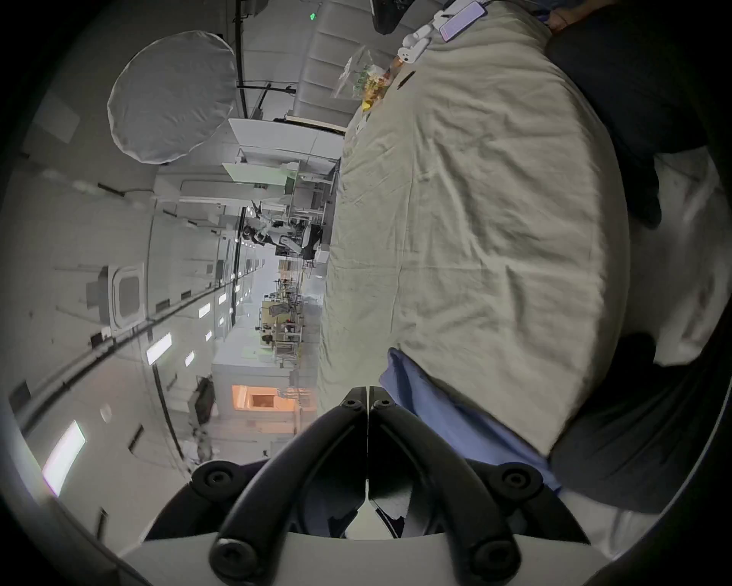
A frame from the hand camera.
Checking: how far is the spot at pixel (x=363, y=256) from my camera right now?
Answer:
0.583 m.
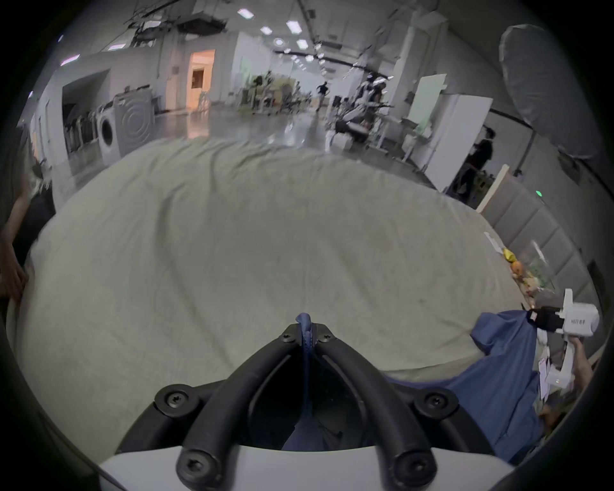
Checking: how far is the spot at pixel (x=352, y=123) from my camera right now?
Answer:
3.123 m.
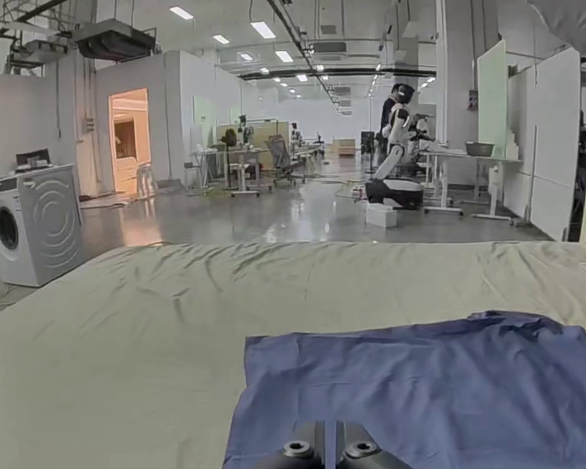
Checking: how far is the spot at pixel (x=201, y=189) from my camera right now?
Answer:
6.336 m.
